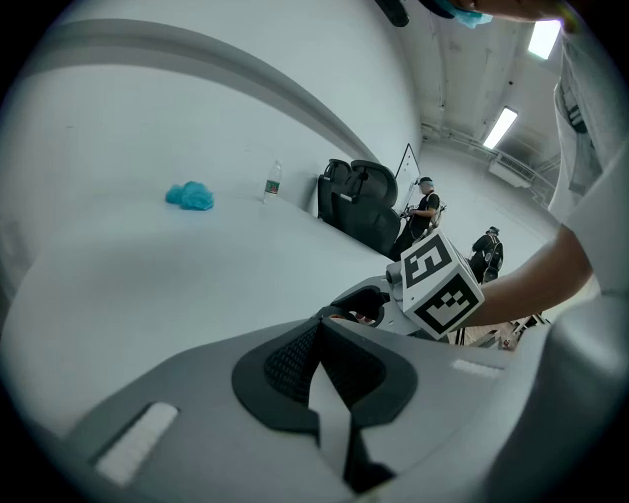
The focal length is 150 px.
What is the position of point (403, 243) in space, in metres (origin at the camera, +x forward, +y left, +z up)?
(2.273, -1.472, 0.129)

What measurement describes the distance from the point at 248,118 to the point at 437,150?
4.579 meters

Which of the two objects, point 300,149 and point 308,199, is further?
point 308,199

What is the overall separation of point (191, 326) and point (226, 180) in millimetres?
902

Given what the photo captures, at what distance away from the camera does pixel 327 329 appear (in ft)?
0.313

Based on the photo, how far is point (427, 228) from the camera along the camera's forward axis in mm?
2063

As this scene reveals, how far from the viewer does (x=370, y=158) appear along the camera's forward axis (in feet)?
5.718

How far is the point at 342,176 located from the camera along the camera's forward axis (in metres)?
1.045

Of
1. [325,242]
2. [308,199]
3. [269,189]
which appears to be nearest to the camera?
[325,242]

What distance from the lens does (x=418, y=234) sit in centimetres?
214.8

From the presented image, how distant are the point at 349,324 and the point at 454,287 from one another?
0.090 meters

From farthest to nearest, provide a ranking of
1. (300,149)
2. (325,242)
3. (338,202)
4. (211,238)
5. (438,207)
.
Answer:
(438,207) → (300,149) → (338,202) → (325,242) → (211,238)

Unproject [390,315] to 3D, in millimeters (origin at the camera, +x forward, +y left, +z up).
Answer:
(153, -85, -73)

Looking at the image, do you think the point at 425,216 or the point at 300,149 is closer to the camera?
the point at 300,149

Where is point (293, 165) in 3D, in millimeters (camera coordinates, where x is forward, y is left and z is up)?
(1073, 166, 670)

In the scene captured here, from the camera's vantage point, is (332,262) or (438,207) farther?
(438,207)

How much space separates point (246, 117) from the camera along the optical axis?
2.136 feet

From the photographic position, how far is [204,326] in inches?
6.17

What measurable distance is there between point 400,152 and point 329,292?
295.0 cm

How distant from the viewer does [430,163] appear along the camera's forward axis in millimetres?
3009

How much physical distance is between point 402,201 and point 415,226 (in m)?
0.476

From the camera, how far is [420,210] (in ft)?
6.758

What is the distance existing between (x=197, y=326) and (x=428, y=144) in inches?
202.47
